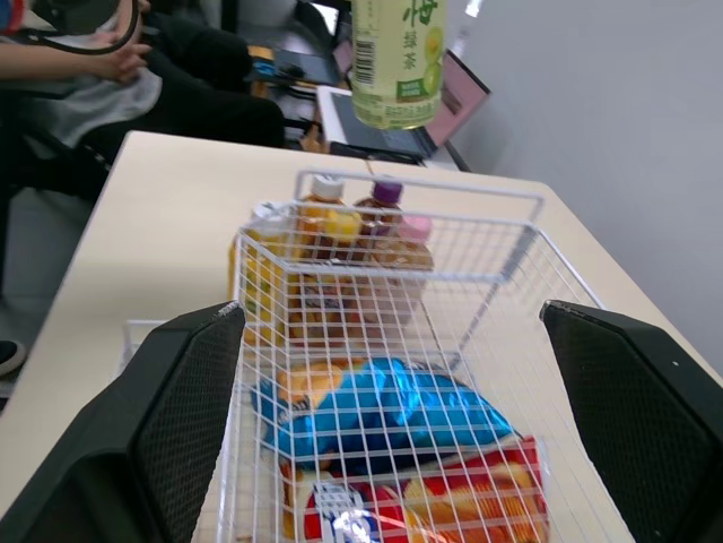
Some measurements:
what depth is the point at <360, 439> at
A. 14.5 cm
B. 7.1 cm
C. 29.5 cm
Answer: C. 29.5 cm
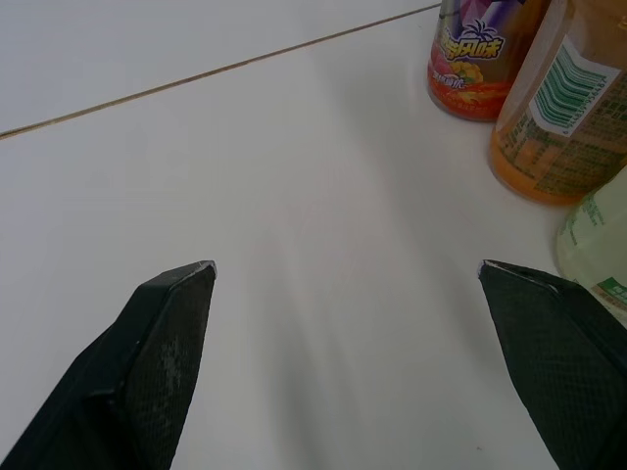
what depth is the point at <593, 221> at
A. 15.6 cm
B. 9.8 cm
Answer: A. 15.6 cm
